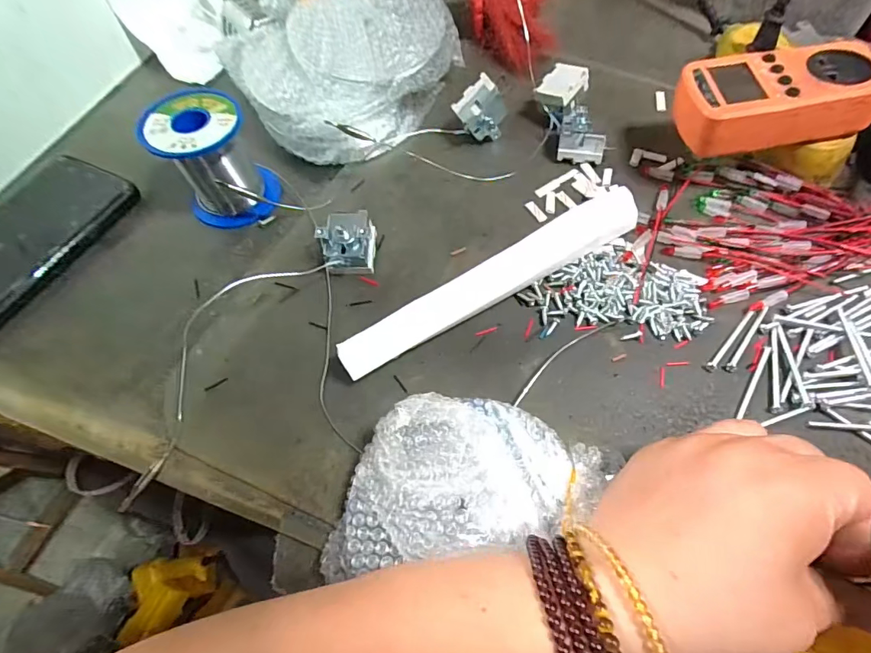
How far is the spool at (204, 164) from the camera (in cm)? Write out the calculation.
Endpoints: (166, 96), (263, 223)
True size ≈ 11.3 cm
Apparent size = √((263 - 166)² + (223 - 96)²) = 160 px
Focal length ≈ 450 px
Distance = focal length · true size / apparent size = 450 · 11.3 / 160 = 31.8 cm
